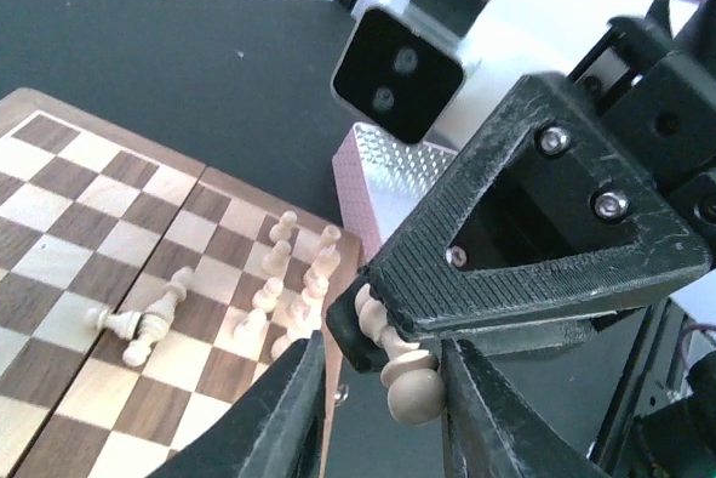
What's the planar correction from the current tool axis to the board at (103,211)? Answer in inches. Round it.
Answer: The gripper should go 7 in to the left and 3 in down.
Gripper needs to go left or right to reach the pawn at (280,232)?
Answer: Left, no doubt.
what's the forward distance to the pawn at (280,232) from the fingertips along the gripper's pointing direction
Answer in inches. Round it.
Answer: Estimated 10 in.
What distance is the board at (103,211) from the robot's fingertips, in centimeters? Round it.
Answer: My estimate: 29 cm.
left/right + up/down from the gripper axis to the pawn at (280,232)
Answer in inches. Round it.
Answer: In the end effector's frame, pointing the fingers straight at the pawn at (280,232) calls for a shift of 3 in to the left and 4 in down.
